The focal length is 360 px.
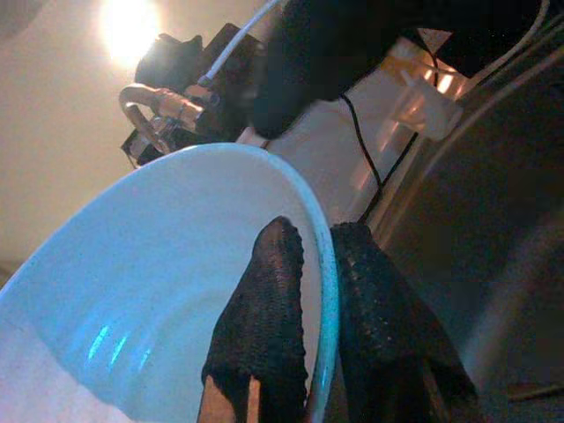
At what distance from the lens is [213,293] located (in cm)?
16.2

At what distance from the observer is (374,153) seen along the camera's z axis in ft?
1.925

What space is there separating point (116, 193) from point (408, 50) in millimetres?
490

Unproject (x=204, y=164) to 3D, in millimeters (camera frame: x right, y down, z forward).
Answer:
(-34, -20, 147)

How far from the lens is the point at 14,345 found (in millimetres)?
151

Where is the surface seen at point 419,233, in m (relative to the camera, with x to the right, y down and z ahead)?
(0.174, 0.028, 0.462)

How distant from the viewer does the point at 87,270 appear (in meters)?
0.172

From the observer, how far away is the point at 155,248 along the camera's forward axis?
0.570 ft

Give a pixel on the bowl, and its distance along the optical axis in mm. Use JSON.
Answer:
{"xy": [158, 282], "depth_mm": 173}

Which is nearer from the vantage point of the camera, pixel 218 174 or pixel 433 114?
pixel 218 174

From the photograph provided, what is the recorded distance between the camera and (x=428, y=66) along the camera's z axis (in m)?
0.524

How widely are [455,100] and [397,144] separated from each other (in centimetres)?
11.1

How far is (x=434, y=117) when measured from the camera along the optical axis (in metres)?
0.469

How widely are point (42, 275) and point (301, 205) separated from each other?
0.457 ft

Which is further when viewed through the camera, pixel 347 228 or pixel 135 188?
pixel 135 188

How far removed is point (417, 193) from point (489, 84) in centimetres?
15.8

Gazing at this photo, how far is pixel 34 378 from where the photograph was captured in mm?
149

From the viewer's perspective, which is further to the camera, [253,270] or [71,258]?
[71,258]
